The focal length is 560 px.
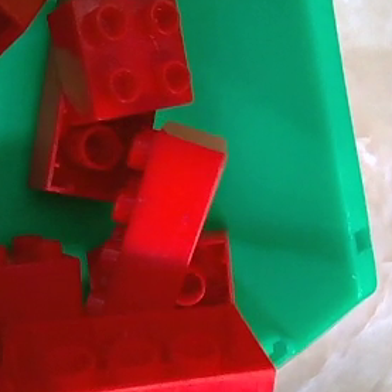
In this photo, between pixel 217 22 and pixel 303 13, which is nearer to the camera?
pixel 303 13

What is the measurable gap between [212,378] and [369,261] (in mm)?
65

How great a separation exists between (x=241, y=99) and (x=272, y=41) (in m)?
0.023

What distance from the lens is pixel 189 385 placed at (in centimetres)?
12.4

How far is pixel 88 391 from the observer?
11.6cm

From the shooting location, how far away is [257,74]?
0.160 metres

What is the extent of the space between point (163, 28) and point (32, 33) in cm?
4.9

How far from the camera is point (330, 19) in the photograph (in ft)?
0.489

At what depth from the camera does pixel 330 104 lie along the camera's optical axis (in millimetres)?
150

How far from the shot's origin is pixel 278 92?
156 millimetres

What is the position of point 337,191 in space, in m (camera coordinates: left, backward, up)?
(-0.038, -0.151, 0.001)

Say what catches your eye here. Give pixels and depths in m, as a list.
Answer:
- large red brick [129, 389]: 0.118 m
- green bin [306, 160]: 0.154 m

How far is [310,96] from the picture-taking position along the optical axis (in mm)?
147

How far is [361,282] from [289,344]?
0.132ft

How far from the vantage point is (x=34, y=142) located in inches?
7.13

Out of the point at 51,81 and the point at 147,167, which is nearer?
the point at 147,167

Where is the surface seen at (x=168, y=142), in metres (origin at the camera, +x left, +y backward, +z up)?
(0.007, -0.143, 0.013)
